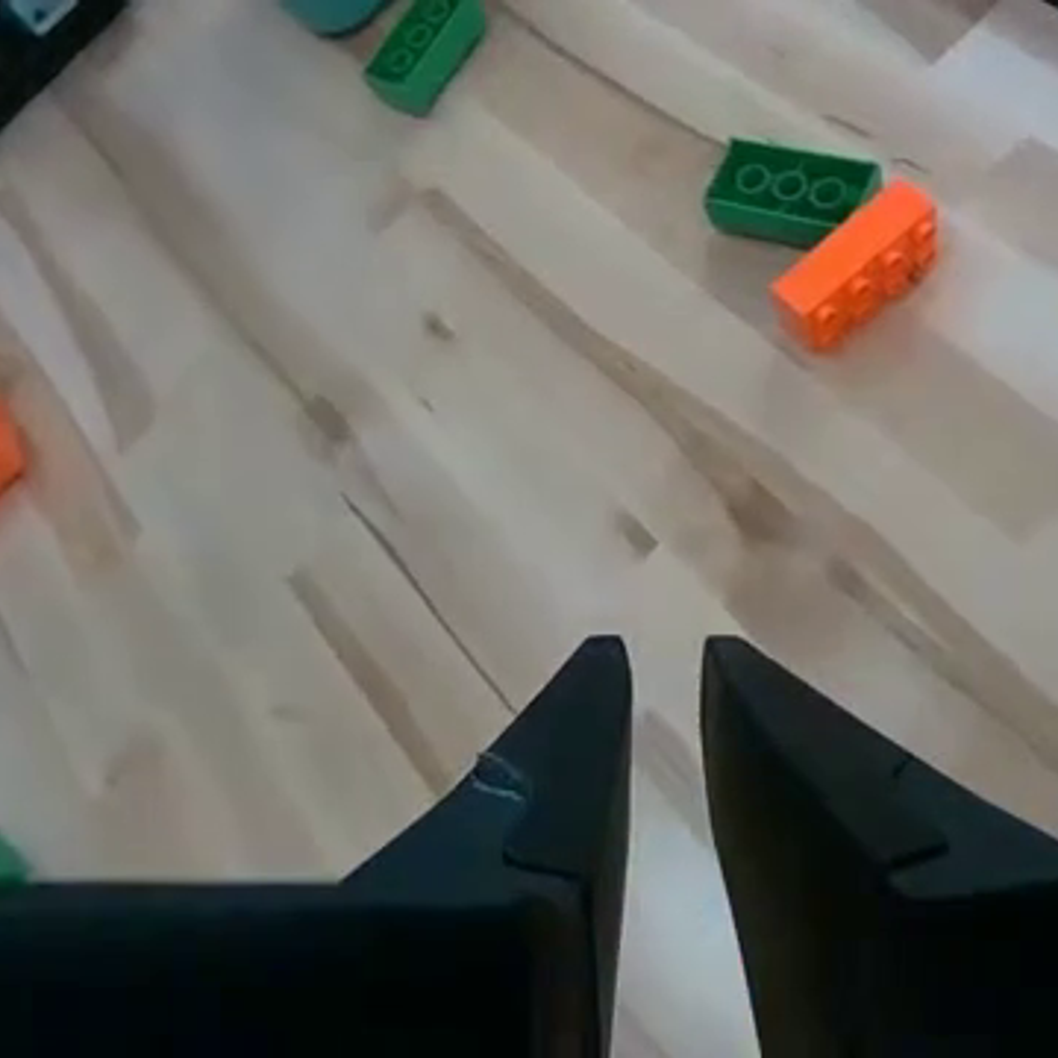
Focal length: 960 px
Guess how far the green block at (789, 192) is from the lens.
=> It's roughly 39.0 cm from the lens.
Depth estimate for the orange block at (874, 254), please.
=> Its depth is about 34.9 cm.
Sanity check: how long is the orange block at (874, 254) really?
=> That's around 6.8 cm.
